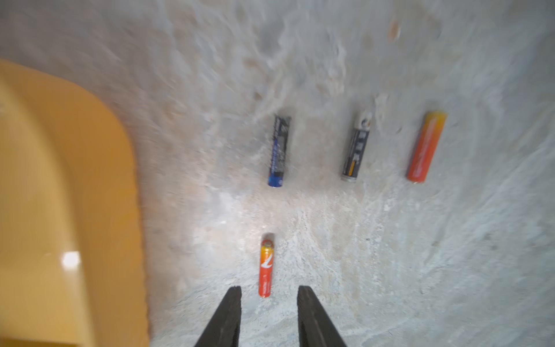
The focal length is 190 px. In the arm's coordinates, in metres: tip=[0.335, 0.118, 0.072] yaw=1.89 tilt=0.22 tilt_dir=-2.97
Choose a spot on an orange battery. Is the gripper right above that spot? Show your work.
Orange battery: at (265, 267)
Where the gripper would land: (268, 232)
Gap right in the image ≈ -0.002 m
Gap up in the image ≈ -0.024 m
Image right, in the arm's axes = (cos(yaw), sin(yaw)) = (cos(1.89), sin(1.89)) = (-0.314, 0.949)
Image up, in the arm's axes = (-sin(yaw), cos(yaw)) = (-0.949, -0.314)
Move = gap right × image right + gap up × image up = -0.002 × (-0.314, 0.949) + (-0.024) × (-0.949, -0.314) = (0.023, 0.006) m
New position = tip + move = (0.335, 0.118) + (0.023, 0.006) = (0.358, 0.124) m
Length of the move = √(0.023² + 0.006²) = 0.024 m
Lined up (within 0.02 m)? 0.024 ≥ 0.02, so no
